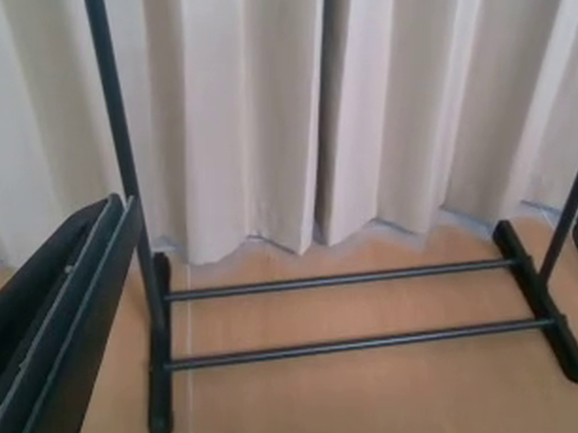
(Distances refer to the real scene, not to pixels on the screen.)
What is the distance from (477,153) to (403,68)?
0.282 meters

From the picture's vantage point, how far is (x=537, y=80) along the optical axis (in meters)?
1.111

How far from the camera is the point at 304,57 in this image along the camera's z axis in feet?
3.324

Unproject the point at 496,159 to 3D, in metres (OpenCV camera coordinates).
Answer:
(0.425, -0.118, 1.255)

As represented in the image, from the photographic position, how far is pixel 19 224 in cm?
121.0

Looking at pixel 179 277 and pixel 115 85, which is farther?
pixel 179 277

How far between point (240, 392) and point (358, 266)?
382 mm

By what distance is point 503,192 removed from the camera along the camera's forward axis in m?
1.290

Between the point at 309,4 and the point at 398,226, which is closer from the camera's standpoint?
the point at 309,4

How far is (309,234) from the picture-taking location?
127.9 centimetres

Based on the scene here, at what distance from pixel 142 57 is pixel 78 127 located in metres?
0.177

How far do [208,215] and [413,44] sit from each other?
19.63 inches

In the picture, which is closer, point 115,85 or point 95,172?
point 115,85

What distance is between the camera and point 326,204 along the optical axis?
1234 mm

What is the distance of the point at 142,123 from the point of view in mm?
1098

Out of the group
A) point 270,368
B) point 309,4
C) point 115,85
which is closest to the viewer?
point 115,85

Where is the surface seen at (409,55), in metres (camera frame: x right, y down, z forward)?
(0.211, -0.281, 1.079)

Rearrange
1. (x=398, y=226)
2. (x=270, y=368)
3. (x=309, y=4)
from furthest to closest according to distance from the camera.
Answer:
(x=398, y=226) → (x=270, y=368) → (x=309, y=4)

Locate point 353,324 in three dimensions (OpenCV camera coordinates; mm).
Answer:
(125, 209, 1188)

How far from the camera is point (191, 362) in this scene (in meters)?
1.108

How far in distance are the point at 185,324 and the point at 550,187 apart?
2.774ft

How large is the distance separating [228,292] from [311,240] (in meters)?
0.226

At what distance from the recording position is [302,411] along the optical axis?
104.8 centimetres
